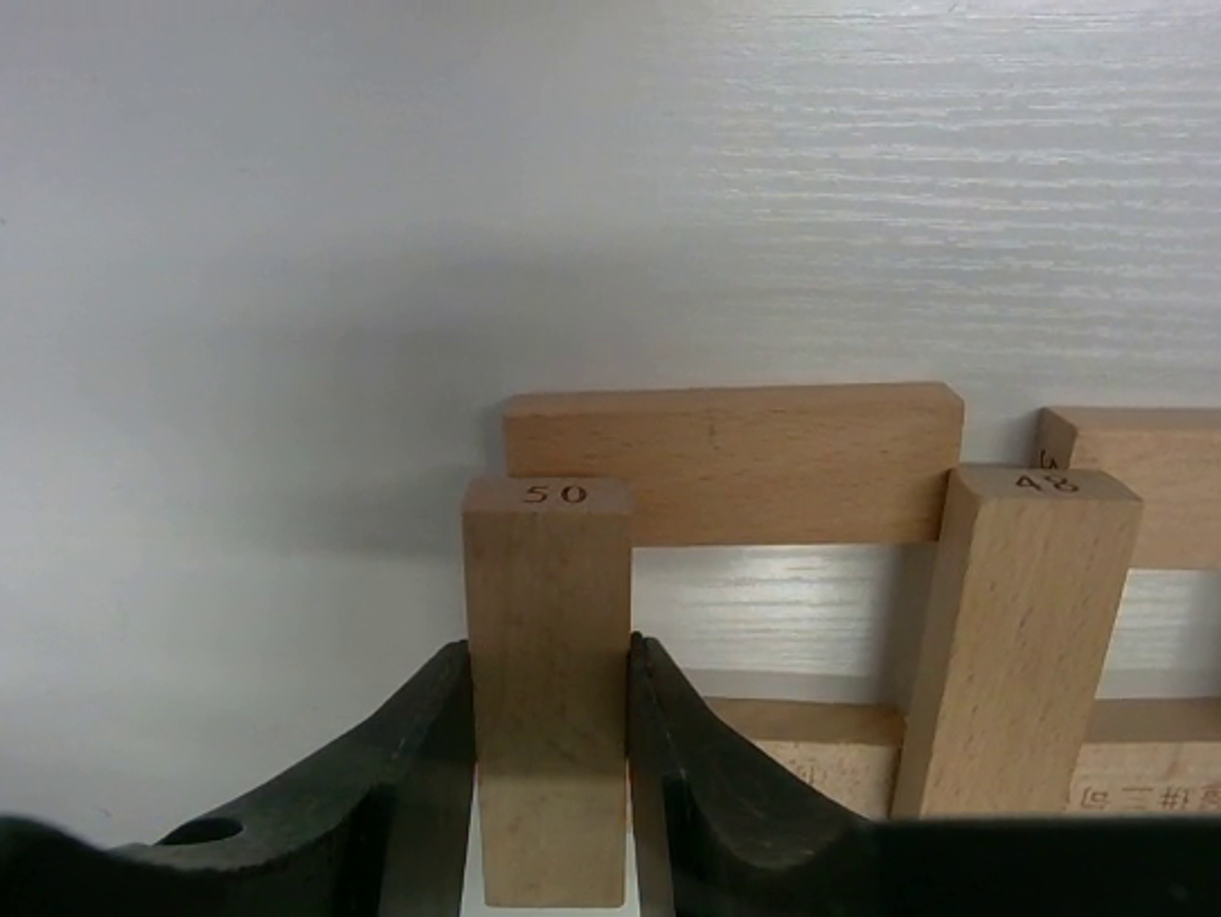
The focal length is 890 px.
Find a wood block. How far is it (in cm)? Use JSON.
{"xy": [753, 463], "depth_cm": 14.8}
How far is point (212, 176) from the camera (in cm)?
15.0
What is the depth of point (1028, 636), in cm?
14.0
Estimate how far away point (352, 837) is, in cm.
7.3
